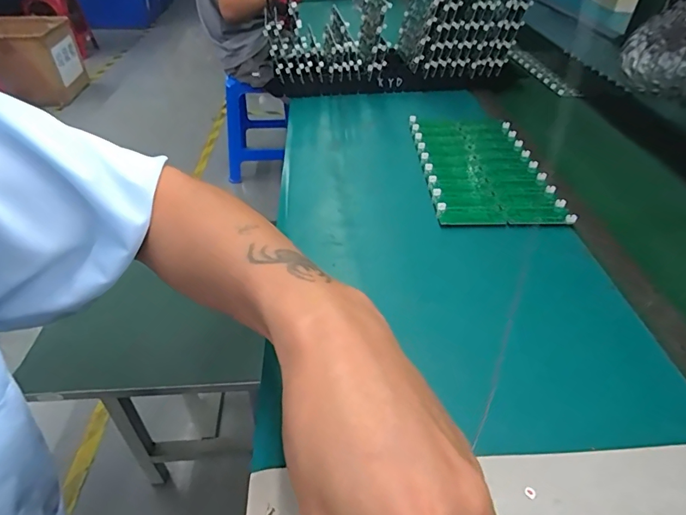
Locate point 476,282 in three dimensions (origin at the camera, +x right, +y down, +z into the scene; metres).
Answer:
(0.133, 0.025, 0.435)

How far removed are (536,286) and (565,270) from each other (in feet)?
0.094

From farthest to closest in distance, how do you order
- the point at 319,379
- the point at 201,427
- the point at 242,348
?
the point at 201,427 > the point at 242,348 > the point at 319,379

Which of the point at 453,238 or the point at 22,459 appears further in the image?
the point at 453,238

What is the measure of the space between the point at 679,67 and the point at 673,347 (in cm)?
38.4

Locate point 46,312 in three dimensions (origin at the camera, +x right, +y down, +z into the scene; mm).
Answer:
(-202, 38, 296)

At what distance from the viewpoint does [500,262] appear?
1.406ft

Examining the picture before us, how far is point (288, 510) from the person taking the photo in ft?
0.793

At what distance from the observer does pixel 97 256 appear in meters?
0.289

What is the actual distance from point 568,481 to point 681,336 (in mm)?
178

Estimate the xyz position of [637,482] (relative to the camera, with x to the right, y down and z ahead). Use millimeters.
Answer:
(170, 130, 252)

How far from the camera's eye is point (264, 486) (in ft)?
0.832

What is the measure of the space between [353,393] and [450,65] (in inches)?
26.32

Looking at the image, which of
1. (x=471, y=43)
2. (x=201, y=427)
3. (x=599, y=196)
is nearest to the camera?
(x=599, y=196)

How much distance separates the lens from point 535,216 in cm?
45.1

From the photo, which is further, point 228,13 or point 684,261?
point 228,13

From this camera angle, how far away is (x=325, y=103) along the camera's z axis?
0.702 metres

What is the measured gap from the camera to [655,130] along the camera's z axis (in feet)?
2.317

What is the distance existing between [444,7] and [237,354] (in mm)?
592

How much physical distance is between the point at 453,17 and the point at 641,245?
1.423 feet

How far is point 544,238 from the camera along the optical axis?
1.427ft

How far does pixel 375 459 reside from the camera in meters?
0.158

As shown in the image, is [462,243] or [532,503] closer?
[532,503]
